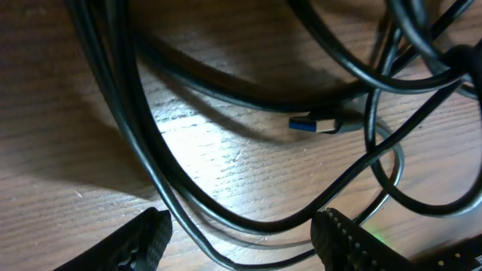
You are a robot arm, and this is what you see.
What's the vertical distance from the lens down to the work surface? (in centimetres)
7.4 centimeters
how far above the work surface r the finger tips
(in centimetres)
2.1 centimeters
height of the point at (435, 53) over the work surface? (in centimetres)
1.6 centimeters
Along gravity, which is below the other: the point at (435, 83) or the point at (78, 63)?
the point at (78, 63)
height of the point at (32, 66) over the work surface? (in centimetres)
0.0 centimeters
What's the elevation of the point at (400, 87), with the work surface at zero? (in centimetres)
2.0 centimeters
